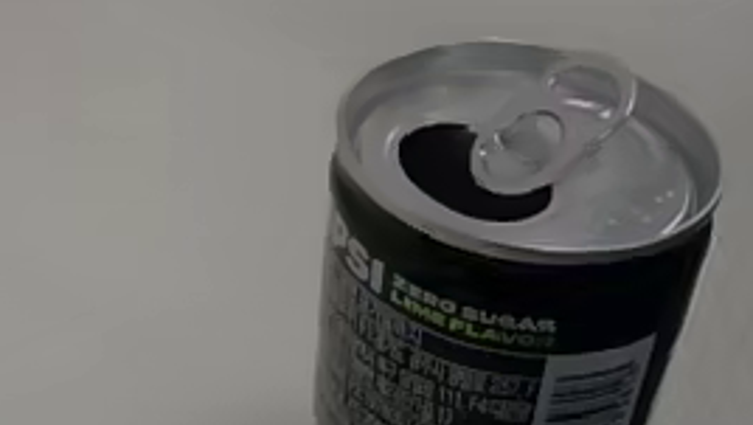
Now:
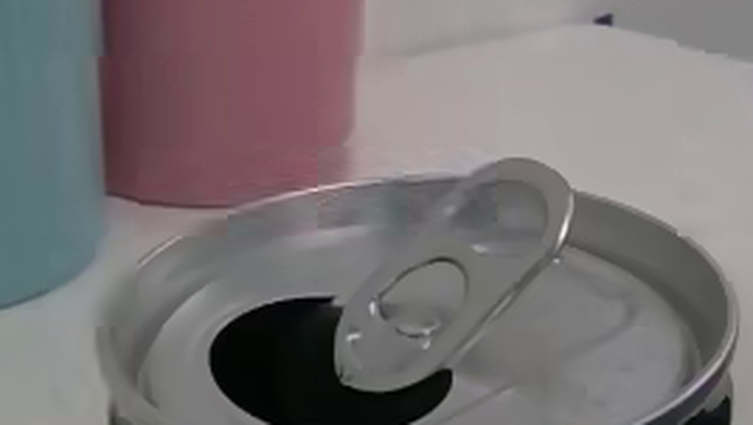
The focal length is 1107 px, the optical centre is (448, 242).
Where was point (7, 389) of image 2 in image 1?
out of view
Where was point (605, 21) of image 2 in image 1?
out of view
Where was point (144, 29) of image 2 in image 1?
out of view
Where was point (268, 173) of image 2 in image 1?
out of view
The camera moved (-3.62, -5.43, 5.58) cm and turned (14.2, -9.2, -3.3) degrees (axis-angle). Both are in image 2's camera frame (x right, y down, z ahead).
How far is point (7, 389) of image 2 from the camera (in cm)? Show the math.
Same point in image 1: out of view, so can't triangulate
Depth ≈ 37.7 cm
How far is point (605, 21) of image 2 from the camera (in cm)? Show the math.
Same point in image 1: out of view, so can't triangulate
Depth ≈ 100.6 cm
